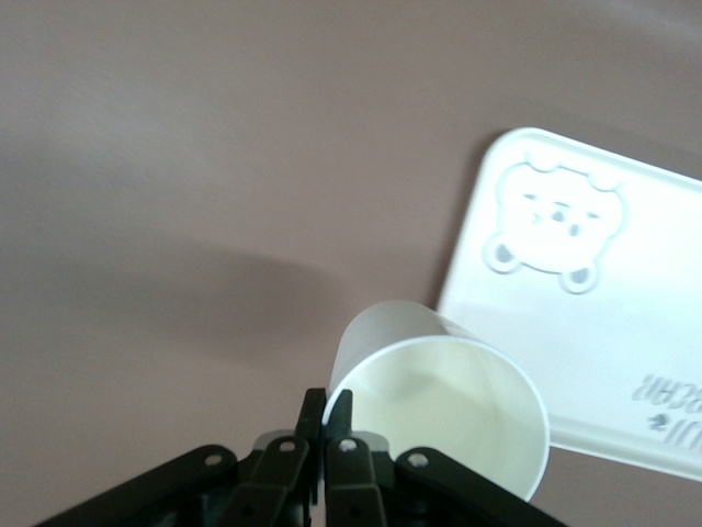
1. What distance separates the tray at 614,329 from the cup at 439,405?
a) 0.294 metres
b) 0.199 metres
b)
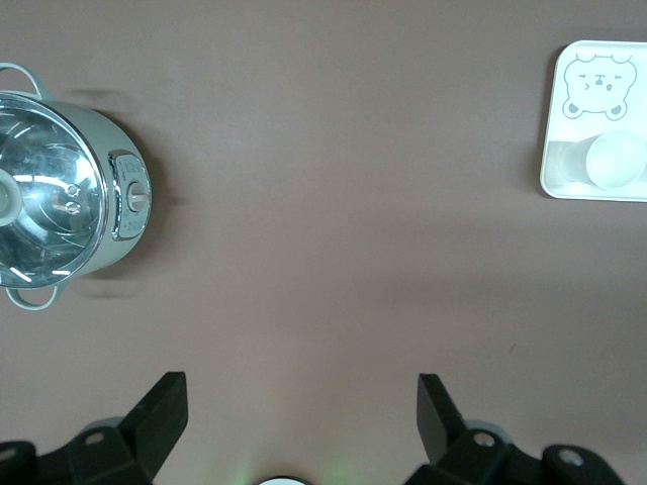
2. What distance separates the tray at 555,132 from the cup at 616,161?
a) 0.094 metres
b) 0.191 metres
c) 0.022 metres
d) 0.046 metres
a)
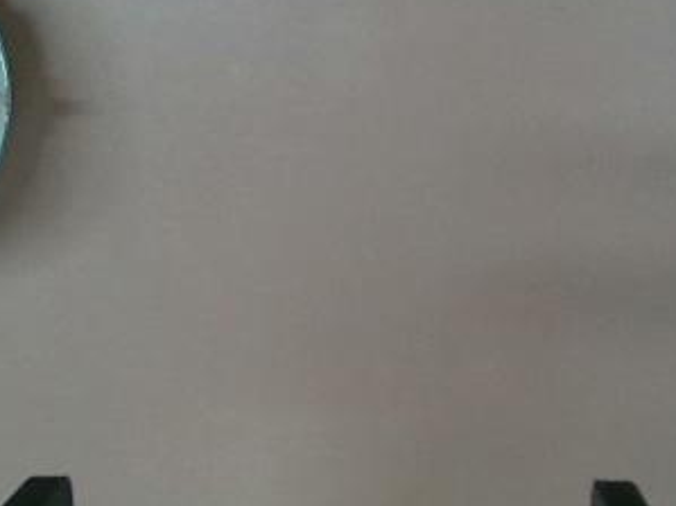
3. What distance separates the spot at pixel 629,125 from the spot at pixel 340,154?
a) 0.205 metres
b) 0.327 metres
a)
